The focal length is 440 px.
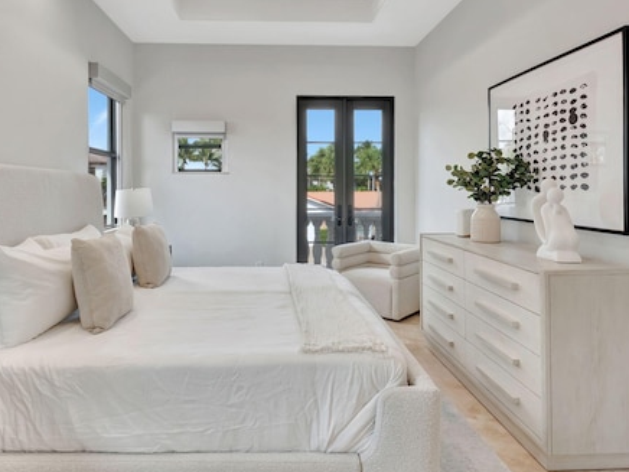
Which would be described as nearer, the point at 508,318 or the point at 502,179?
the point at 508,318

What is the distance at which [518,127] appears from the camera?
2947 mm

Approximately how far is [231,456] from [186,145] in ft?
12.3

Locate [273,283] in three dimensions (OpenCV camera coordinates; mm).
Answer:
(-257, 286, 2669)

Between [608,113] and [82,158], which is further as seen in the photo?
[82,158]

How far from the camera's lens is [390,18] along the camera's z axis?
156 inches

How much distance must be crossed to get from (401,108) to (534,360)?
343 centimetres

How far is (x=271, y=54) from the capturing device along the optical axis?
182 inches

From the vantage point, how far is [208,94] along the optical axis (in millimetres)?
4569

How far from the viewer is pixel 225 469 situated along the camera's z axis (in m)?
1.47

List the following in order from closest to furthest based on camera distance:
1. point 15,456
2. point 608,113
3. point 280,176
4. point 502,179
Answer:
point 15,456
point 608,113
point 502,179
point 280,176

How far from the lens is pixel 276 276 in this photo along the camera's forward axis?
2874 millimetres

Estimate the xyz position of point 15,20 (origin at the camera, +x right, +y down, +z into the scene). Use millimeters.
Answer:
(-1711, -1229, 2352)

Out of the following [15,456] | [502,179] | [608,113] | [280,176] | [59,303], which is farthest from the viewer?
[280,176]

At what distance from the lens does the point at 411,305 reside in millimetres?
4192

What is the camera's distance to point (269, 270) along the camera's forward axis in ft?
10.1

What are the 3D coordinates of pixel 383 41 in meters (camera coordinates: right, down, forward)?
(0.70, -2.02, 4.57)

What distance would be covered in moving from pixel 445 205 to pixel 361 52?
1900 millimetres

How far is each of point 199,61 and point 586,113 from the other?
142 inches

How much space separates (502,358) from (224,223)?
3150 millimetres

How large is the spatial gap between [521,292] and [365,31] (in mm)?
3099

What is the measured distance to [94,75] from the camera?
11.1 feet

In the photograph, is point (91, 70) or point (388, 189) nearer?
point (91, 70)
